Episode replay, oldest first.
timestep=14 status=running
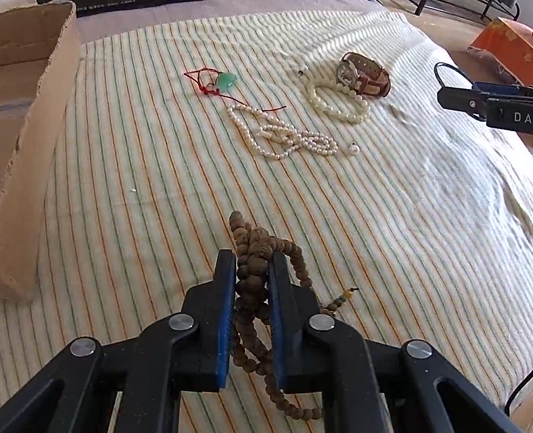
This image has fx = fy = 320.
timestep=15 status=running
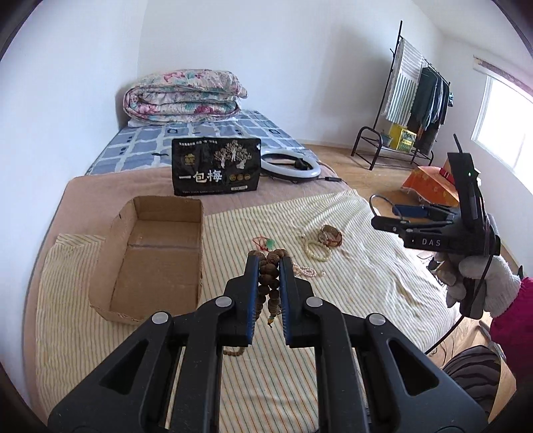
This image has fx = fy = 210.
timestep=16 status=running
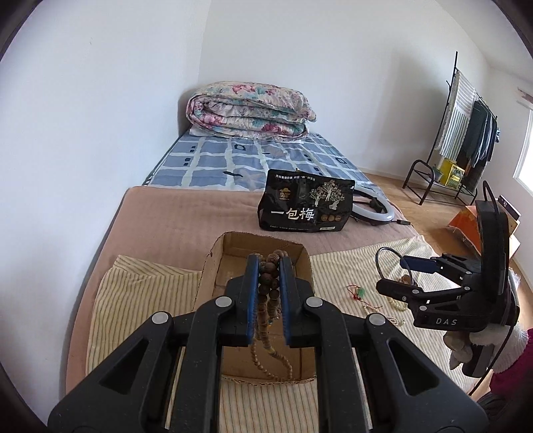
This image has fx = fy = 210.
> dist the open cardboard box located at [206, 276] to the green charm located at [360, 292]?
approx. 309 mm
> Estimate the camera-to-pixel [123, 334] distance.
approx. 220 mm
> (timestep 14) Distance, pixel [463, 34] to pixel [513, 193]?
approx. 1909 mm
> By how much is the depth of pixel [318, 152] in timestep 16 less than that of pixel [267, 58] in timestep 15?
206 mm
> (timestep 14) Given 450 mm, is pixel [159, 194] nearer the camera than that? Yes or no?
yes
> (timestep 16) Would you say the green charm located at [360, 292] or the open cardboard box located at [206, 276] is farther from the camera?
the green charm
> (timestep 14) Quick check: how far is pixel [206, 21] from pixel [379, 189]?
approx. 266 mm
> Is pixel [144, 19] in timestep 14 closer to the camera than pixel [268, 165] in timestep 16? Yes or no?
yes
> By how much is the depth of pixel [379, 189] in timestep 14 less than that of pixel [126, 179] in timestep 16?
255 mm
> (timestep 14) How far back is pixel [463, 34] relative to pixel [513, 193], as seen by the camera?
approx. 1211 mm
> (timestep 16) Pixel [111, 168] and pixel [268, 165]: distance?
approx. 613 mm
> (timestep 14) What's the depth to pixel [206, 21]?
approx. 310 mm
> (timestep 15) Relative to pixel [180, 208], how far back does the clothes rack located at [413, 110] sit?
approx. 1268 mm
